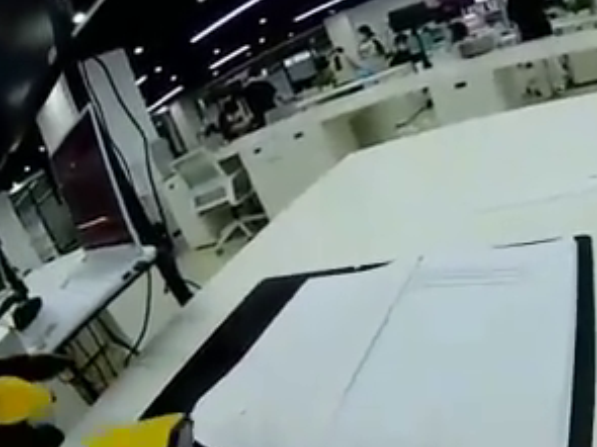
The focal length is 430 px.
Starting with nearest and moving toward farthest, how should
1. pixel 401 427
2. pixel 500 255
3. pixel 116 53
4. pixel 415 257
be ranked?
pixel 401 427 < pixel 500 255 < pixel 415 257 < pixel 116 53

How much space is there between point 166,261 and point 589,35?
2.806 m

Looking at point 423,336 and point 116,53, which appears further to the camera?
point 116,53

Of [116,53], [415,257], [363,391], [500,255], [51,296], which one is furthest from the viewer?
[116,53]

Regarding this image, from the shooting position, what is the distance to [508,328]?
0.313 m

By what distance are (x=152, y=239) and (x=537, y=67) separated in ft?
14.909

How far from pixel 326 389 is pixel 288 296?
23.9 cm

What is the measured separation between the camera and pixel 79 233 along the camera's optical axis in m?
0.843

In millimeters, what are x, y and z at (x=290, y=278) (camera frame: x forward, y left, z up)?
(644, 13, -82)

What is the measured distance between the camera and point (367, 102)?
2725 mm

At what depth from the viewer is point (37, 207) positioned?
4.989 m

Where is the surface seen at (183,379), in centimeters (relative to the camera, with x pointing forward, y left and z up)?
(51.7, 15.8, -19.5)

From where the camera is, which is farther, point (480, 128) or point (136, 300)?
point (136, 300)

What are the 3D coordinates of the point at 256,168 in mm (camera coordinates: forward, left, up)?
(3102, 317, 394)

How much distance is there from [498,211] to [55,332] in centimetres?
66.3

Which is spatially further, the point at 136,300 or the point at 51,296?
the point at 136,300

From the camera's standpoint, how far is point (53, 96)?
4.247 metres

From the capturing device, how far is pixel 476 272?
0.412m

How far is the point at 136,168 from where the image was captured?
15.321ft

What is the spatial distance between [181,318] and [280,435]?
1.384ft

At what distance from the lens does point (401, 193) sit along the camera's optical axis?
763mm

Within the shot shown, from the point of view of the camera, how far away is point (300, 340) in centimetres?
46.4

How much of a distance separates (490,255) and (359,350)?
0.581 ft
